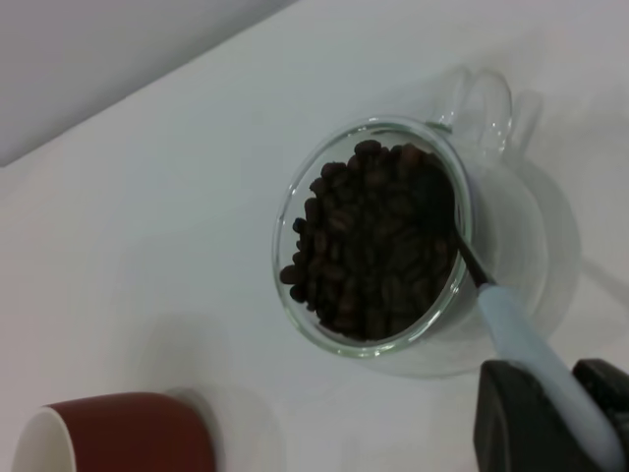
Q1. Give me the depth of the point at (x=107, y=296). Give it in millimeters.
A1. 465 millimetres

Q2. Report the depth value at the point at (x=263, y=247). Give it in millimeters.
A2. 357 millimetres

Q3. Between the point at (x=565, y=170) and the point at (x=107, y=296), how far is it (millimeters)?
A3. 347 millimetres

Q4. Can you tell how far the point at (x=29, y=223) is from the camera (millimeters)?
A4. 579 millimetres

